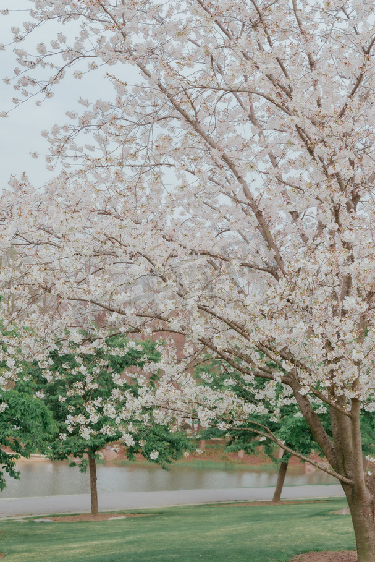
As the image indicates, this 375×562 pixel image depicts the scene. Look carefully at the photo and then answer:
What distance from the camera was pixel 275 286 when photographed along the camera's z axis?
705cm

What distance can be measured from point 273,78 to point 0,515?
51.5ft

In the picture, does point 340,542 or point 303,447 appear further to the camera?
point 303,447

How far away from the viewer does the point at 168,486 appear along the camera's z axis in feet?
94.5

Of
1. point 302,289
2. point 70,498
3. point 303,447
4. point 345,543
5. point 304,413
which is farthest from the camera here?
point 70,498

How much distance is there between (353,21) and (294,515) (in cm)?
1277

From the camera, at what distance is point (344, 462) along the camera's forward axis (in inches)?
310

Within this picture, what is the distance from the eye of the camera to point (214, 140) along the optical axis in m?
8.19

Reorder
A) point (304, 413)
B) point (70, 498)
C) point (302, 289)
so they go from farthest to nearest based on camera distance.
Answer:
point (70, 498) > point (304, 413) > point (302, 289)

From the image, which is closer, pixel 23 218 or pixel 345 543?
pixel 23 218

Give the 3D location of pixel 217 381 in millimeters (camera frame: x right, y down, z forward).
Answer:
(1080, 3679, 21567)

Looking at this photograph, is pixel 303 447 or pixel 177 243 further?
pixel 303 447

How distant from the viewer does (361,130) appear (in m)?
7.77

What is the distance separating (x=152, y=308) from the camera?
8019 mm

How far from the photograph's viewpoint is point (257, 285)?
31.0 feet

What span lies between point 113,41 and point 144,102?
853 mm

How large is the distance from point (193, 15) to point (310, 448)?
1455cm

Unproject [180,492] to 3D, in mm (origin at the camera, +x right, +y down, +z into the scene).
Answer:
(-298, 9214, 25660)

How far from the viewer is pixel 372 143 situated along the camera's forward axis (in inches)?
310

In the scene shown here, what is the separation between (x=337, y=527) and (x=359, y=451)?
227 inches

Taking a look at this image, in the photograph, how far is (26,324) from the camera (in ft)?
28.8

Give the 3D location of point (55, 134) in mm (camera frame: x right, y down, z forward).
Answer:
(-1946, -2163, 8718)

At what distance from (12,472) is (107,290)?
28.7ft
